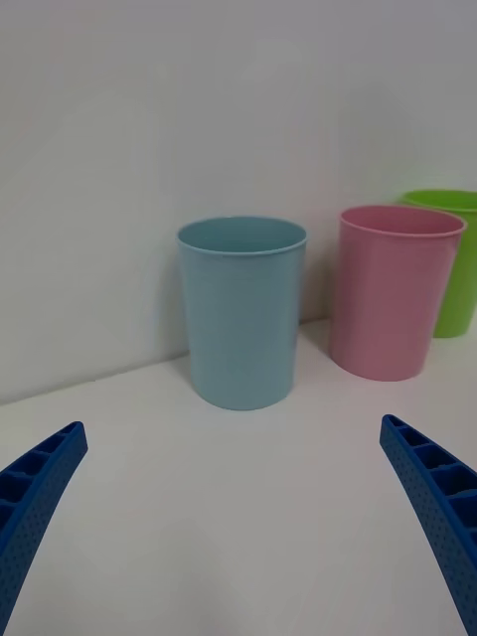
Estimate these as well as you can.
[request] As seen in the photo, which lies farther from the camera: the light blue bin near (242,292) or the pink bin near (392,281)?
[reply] pink bin
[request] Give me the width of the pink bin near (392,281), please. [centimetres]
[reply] 14.5
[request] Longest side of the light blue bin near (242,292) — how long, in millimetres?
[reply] 267
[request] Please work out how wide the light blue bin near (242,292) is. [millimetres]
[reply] 142
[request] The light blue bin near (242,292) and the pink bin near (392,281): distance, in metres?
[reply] 0.208
